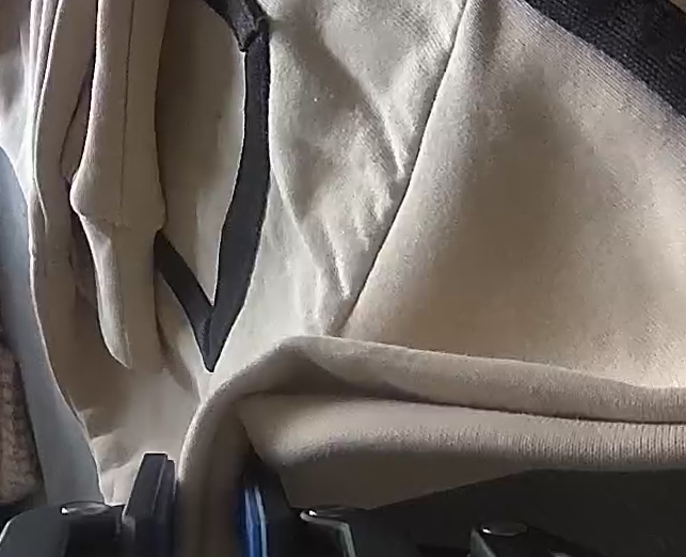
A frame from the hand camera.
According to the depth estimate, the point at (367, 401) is 0.11 metres from the camera.
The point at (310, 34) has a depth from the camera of 0.17 metres.
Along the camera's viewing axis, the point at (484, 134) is 0.14 metres out.
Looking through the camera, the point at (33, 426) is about 0.58 metres away.
